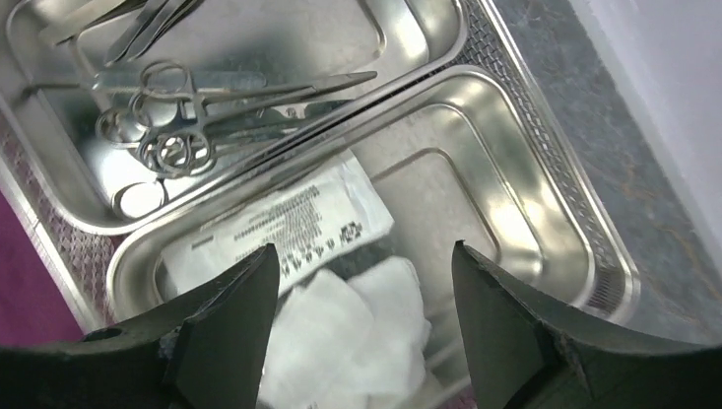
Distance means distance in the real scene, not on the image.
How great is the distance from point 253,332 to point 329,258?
13.9 centimetres

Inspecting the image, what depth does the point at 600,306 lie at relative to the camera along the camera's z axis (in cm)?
23.4

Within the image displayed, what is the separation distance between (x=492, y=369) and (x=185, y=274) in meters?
0.19

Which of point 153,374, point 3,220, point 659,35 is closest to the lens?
point 153,374

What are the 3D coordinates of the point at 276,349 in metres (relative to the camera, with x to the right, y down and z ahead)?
(-0.047, 0.081, 0.238)

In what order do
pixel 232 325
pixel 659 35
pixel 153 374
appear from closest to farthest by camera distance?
pixel 153 374 < pixel 232 325 < pixel 659 35

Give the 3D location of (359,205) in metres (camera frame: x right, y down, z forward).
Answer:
(-0.001, 0.001, 0.262)

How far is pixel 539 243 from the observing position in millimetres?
278

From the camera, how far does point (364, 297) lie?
25.3cm

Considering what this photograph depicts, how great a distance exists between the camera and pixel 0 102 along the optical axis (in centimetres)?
19.4

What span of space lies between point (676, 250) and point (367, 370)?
0.26 meters

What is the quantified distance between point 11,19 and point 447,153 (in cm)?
26.3

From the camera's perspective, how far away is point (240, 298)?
0.10 meters

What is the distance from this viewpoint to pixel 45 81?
0.786 feet

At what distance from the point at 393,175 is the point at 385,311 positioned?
0.277 feet

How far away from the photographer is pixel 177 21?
0.841ft

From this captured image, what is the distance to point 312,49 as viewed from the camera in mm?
269

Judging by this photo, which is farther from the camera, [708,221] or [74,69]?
[708,221]

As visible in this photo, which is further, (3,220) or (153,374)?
(3,220)

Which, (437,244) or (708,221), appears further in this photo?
(708,221)

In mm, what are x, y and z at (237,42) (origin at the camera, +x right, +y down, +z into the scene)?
(-75, -99, 261)

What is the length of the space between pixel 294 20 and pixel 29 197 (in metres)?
0.17

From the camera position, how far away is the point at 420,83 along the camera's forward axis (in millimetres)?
235
